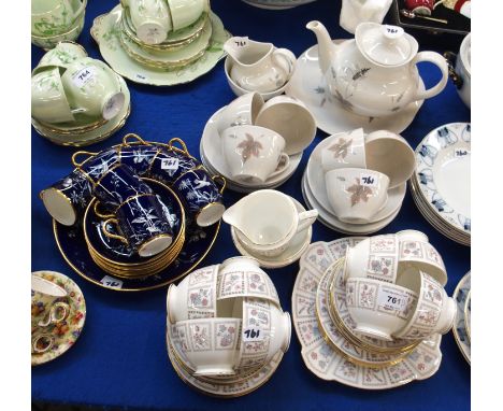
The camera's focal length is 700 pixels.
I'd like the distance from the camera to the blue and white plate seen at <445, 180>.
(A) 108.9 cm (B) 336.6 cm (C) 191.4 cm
(A) 108.9 cm
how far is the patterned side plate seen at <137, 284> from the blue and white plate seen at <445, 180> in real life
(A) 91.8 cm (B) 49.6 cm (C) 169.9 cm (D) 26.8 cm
(B) 49.6 cm
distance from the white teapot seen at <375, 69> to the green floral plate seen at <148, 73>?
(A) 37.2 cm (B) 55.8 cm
(A) 37.2 cm
